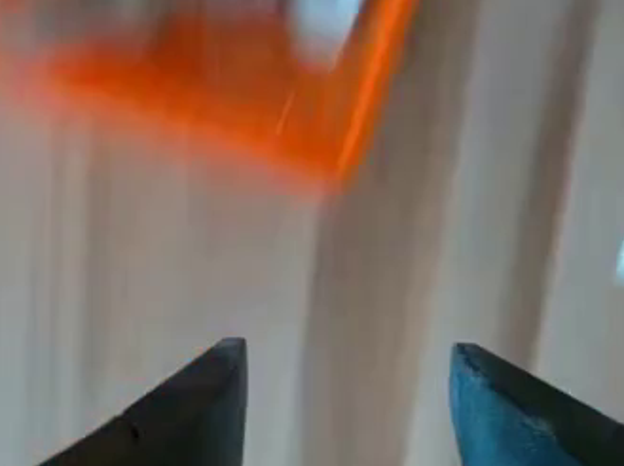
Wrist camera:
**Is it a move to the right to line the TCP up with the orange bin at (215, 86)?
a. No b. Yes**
a

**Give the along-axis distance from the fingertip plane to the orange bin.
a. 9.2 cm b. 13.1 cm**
a

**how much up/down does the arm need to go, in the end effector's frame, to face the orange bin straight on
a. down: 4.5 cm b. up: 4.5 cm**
b

